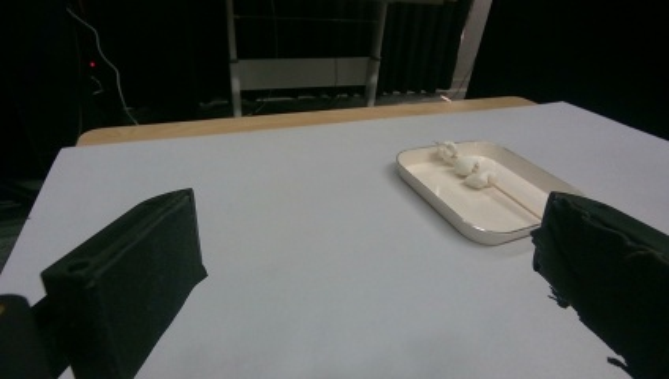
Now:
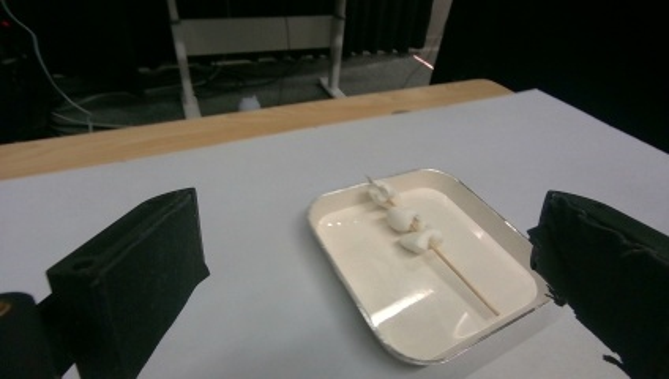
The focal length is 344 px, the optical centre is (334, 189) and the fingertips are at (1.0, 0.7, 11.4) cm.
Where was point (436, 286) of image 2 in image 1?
[497, 208]
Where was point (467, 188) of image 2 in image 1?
[513, 150]
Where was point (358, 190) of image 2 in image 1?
[429, 151]
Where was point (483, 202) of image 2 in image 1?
[526, 158]
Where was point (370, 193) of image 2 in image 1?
[439, 151]
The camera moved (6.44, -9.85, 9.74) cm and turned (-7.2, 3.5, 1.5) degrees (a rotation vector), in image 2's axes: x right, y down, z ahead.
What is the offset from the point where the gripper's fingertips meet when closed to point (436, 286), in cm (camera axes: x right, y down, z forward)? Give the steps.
Same point in image 1: (497, 208)
Lens distortion: small
Without the rotation = (497, 208) rotated by (7.2, -3.5, -1.5) degrees = (472, 161)
Parallax in y = 161 − 286 = -125 px
Pixels from centre = 161 − 189 = -28 px
Depth = (focal length × move down − pixels from centre × move ahead) ÷ parallax = (344 × (-9.85) − (-28) × 9.74) ÷ (-125) = (-3388.4 − (-272.72)) ÷ (-125) = -3115.68 ÷ (-125) = 24.9 cm
Right of the camera = (x − centre x) × depth ÷ focal length = (436 − 334) × 24.9 ÷ 344 = 7.4 cm
Down from the camera = (y − centre y) × depth ÷ focal length = (286 − 189) × 24.9 ÷ 344 = 7.0 cm
From the fingertips = (right, down, depth) − fingertips = (7.4, 7.0, 24.9) − (1.0, 0.7, 11.4) = (6.4, 6.3, 13.5) cm
Is that point where the fingertips would close? no
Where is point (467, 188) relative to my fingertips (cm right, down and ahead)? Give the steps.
Same point in image 1: (513, 150)
Lens distortion: small
Without the rotation = (513, 150) rotated by (7.2, -3.5, -1.5) degrees = (489, 103)
Parallax in y = 103 − 188 = -85 px
Pixels from centre = 103 − 189 = -86 px
Depth = (focal length × move down − pixels from centre × move ahead) ÷ parallax = (344 × (-9.85) − (-86) × 9.74) ÷ (-85) = (-3388.4 − (-837.64)) ÷ (-85) = -2550.76 ÷ (-85) = 30.0 cm
Right of the camera = (x − centre x) × depth ÷ focal length = (467 − 334) × 30.0 ÷ 344 = 11.6 cm
Down from the camera = (y − centre y) × depth ÷ focal length = (188 − 189) × 30.0 ÷ 344 = -0.1 cm
From the fingertips = (right, down, depth) − fingertips = (11.6, -0.1, 30.0) − (1.0, 0.7, 11.4) = (10.6, -0.8, 18.6) cm
Is that point where the fingertips would close? no
